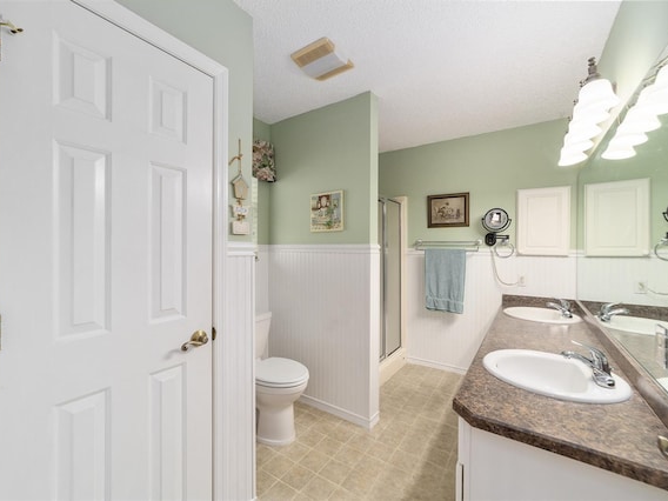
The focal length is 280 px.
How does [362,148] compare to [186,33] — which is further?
[362,148]

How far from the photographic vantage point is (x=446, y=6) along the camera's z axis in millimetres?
1263

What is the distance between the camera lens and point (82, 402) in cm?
87

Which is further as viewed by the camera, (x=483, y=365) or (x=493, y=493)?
(x=483, y=365)

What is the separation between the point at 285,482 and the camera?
153 centimetres

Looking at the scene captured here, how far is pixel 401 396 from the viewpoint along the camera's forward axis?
2404 mm

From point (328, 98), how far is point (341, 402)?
2316 millimetres

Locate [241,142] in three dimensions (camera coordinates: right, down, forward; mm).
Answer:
(-428, -505, 1333)

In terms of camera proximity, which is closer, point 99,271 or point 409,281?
point 99,271

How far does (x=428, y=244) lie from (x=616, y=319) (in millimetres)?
1766

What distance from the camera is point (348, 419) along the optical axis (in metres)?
2.09

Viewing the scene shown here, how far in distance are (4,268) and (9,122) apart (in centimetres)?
37

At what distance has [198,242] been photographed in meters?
1.15

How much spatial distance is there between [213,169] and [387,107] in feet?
5.31

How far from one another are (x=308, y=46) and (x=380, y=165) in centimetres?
187

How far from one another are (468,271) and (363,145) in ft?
5.38

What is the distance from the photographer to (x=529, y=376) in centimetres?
113

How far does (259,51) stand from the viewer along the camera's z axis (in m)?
1.62

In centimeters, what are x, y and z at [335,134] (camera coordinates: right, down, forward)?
(2, -89, 216)

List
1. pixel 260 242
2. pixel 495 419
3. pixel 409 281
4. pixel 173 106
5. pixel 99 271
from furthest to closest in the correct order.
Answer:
pixel 409 281 > pixel 260 242 > pixel 173 106 > pixel 99 271 > pixel 495 419

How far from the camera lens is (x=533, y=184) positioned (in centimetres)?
241

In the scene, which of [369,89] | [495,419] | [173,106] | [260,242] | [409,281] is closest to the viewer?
[495,419]

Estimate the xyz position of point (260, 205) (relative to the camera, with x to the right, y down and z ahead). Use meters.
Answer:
(-0.64, -0.40, 2.51)
